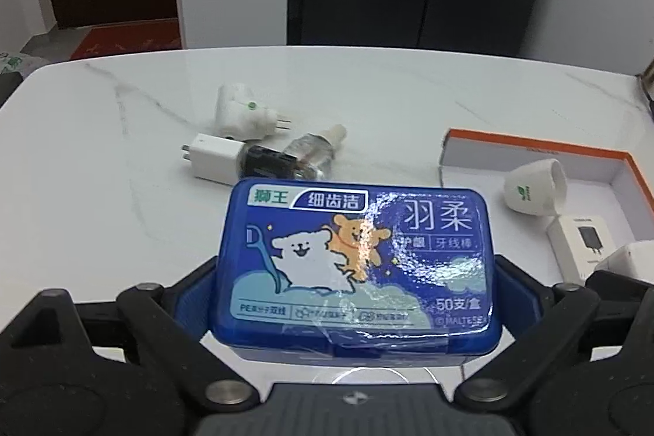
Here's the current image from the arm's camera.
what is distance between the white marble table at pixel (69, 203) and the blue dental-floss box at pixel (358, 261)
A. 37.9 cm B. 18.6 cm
A
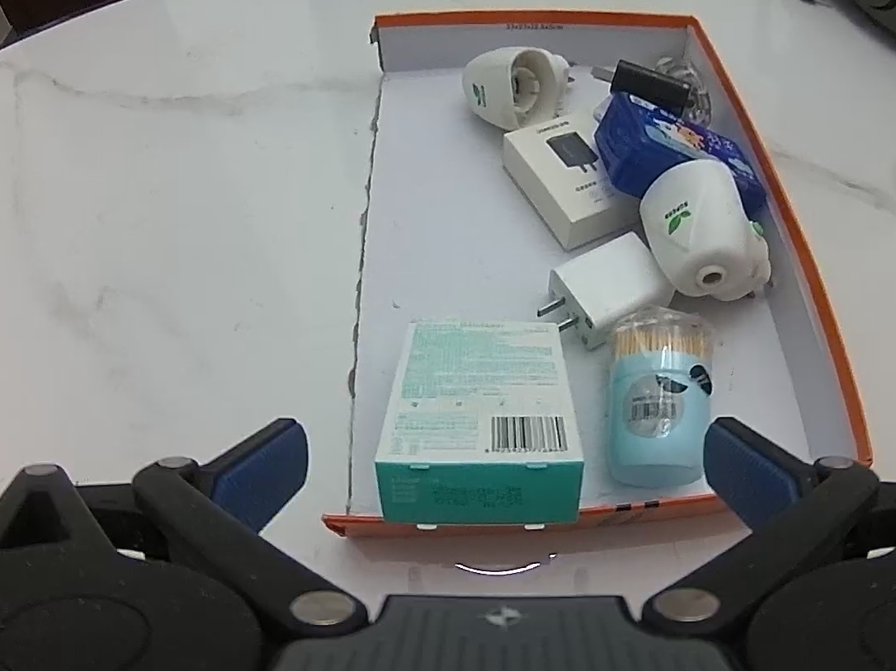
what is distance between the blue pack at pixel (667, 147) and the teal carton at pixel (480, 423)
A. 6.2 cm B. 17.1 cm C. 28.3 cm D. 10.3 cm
B
